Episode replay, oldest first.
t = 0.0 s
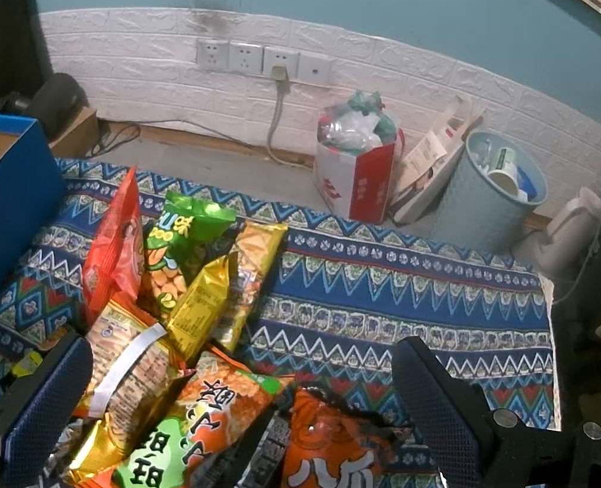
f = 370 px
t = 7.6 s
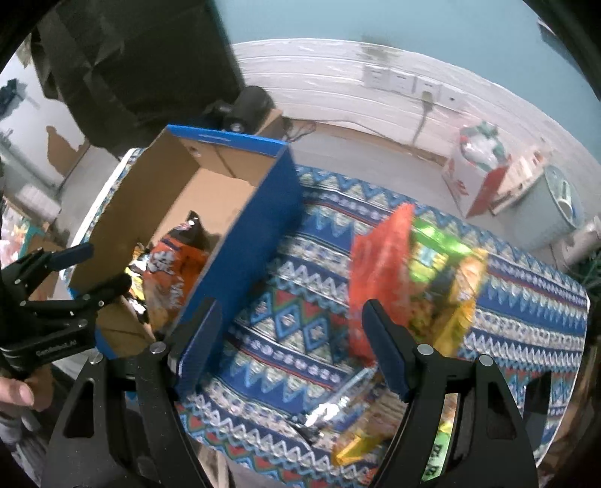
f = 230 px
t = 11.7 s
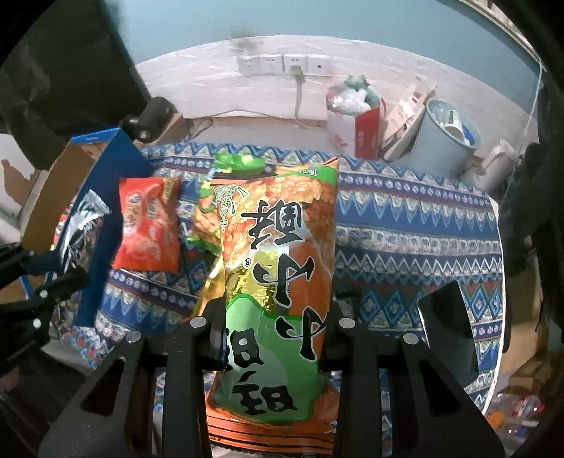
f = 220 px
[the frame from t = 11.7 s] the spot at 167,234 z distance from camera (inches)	10
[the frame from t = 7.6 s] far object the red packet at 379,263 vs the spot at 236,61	spot at 236,61
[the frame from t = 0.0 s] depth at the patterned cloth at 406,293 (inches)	15
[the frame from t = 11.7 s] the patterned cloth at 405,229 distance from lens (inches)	10
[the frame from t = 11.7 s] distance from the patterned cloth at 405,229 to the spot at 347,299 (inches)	5
